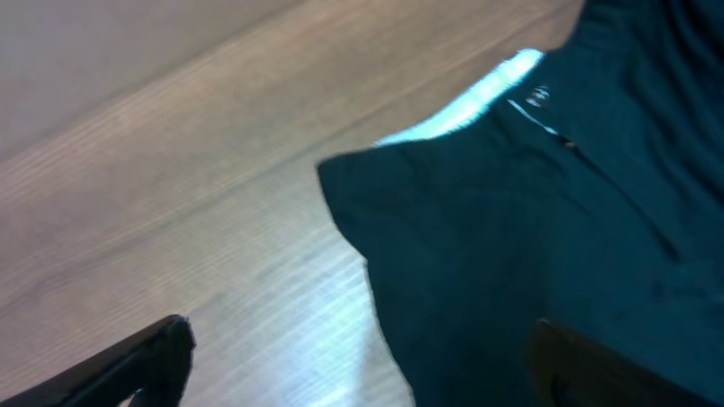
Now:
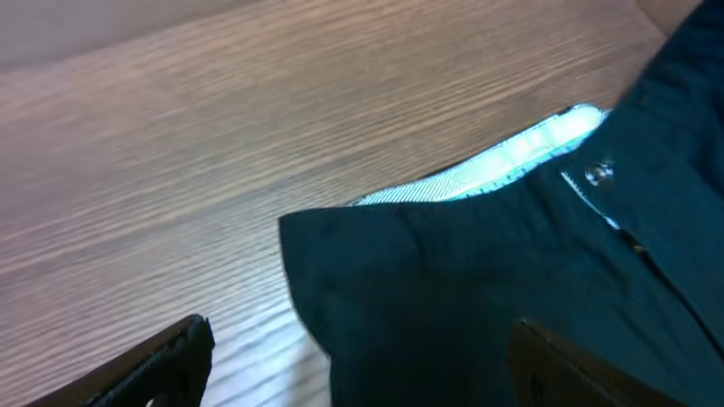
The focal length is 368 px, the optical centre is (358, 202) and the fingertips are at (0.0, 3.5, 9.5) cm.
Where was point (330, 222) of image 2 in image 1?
[350, 163]
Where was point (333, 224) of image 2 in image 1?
[352, 164]
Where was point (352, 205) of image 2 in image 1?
[367, 149]
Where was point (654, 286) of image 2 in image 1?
[583, 169]
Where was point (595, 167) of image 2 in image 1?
[533, 92]
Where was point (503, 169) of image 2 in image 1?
[474, 107]
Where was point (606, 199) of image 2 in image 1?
[546, 114]
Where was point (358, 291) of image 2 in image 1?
[375, 204]
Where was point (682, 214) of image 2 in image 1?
[605, 116]
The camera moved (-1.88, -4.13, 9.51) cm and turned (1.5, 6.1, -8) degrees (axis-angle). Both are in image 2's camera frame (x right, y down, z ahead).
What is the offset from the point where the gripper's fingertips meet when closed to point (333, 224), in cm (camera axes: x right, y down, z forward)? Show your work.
Same point in image 1: (352, 164)
Lens distortion: small
Corrected for the turn = (352, 164) rotated by (-1.5, -6.1, 8) degrees = (318, 170)
Parallax in y = 170 - 224 = -54 px
Pixels from centre = 170 - 202 = -32 px
Depth = (focal length * move down - pixels from centre * move ahead) / parallax = (368 * (-4.13) - (-32) * 9.51) / (-54) = (-1519.84 - (-304.32)) / (-54) = -1215.52 / (-54) = 22.5 cm
Right of the camera = (x - centre x) * depth / focal length = (333 - 358) * 22.5 / 368 = -1.5 cm
Down from the camera = (y - centre y) * depth / focal length = (224 - 202) * 22.5 / 368 = 1.3 cm
Offset = (right, down, depth) - fingertips = (-1.5, 1.3, 22.5) - (0.0, 3.5, 9.5) = (-1.5, -2.2, 13.0) cm
Would the fingertips close on that exact spot? no
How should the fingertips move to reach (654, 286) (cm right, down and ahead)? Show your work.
Same point in image 1: (583, 169)
Lens distortion: small
Corrected for the turn = (583, 169) rotated by (-1.5, -6.1, 8) degrees = (534, 207)
Parallax in x = 534 - 654 = -120 px
Pixels from centre = 534 - 358 = 176 px
Depth = (focal length * move right - pixels from centre * move ahead) / parallax = (368 * (-1.88) - 176 * 9.51) / (-120) = (-691.84 - 1673.76) / (-120) = -2365.6 / (-120) = 19.7 cm
Right of the camera ~ 16.0 cm
Down from the camera ~ 4.6 cm
Offset = (right, down, depth) - fingertips = (16.0, 4.6, 19.7) - (0.0, 3.5, 9.5) = (16.0, 1.1, 10.2) cm
Would the fingertips close on that exact spot? no
